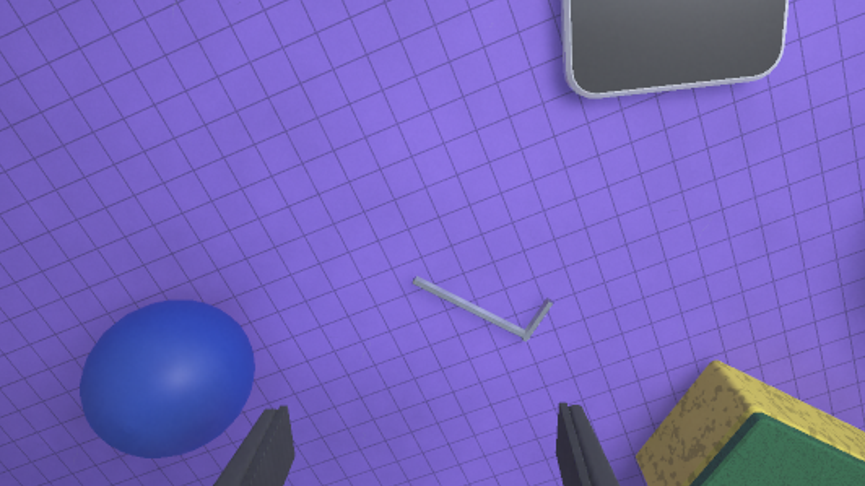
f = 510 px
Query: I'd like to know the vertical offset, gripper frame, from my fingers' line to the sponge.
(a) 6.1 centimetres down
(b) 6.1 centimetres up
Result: (a) 6.1 centimetres down
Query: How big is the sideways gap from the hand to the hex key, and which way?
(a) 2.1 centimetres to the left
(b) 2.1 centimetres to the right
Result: (b) 2.1 centimetres to the right
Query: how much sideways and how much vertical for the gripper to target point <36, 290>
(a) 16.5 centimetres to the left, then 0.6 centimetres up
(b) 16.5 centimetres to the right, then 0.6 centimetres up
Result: (a) 16.5 centimetres to the left, then 0.6 centimetres up
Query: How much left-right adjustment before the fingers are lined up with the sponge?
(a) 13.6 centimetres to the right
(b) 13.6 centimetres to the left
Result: (a) 13.6 centimetres to the right
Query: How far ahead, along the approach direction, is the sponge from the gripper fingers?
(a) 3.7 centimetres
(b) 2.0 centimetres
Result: (a) 3.7 centimetres
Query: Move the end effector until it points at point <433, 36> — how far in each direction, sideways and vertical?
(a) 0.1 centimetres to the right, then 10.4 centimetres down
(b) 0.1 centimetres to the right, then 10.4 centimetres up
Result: (b) 0.1 centimetres to the right, then 10.4 centimetres up
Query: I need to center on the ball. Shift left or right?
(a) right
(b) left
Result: (b) left
